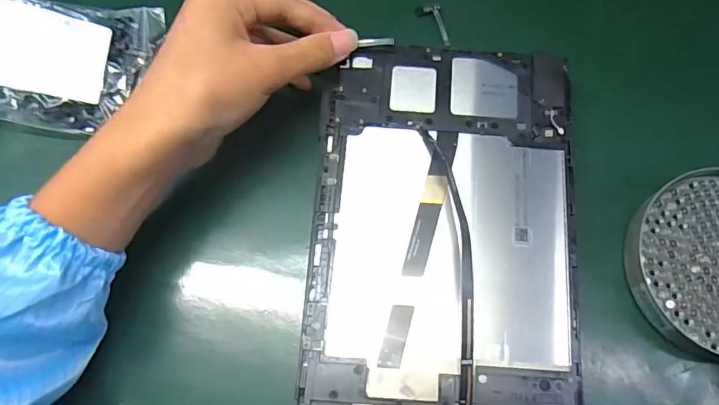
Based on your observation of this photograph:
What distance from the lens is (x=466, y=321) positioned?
247mm

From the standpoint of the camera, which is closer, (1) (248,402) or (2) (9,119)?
(1) (248,402)

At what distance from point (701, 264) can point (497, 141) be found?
0.143 meters

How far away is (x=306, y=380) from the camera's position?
0.254m

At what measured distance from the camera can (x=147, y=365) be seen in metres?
0.289

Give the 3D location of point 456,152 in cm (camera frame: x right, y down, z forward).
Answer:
(6.0, -3.0, 29.5)

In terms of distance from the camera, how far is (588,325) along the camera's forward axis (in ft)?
0.917

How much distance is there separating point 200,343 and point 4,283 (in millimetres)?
103

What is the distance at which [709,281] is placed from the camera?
272 millimetres

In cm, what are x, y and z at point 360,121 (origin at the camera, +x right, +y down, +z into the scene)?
(0.2, -4.9, 30.3)

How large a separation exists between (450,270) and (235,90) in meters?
0.150

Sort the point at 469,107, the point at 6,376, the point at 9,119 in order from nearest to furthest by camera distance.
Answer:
1. the point at 6,376
2. the point at 469,107
3. the point at 9,119

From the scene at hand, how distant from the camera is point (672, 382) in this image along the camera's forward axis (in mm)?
266

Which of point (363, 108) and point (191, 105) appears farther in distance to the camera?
point (363, 108)

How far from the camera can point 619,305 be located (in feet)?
0.927

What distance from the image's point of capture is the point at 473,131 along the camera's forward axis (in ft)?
0.977

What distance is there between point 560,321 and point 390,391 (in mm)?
100

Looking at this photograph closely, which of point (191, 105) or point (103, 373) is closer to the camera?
point (191, 105)

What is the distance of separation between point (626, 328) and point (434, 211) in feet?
0.446

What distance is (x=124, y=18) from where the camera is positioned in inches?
13.53

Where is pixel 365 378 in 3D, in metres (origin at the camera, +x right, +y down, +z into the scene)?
(0.004, 0.093, 0.252)

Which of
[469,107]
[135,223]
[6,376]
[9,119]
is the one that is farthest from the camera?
[9,119]

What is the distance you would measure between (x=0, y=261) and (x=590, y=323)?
30.9cm
